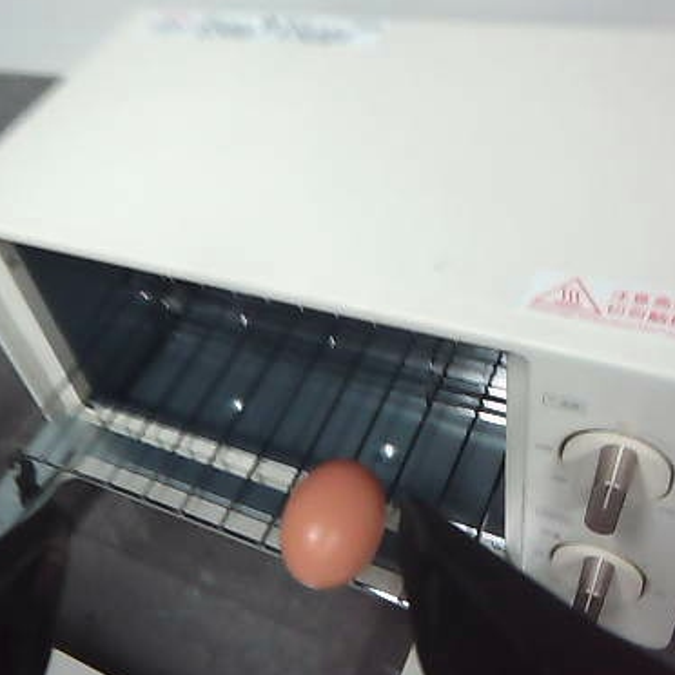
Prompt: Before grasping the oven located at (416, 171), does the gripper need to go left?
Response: no

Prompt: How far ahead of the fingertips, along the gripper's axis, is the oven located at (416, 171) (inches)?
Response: 10 in

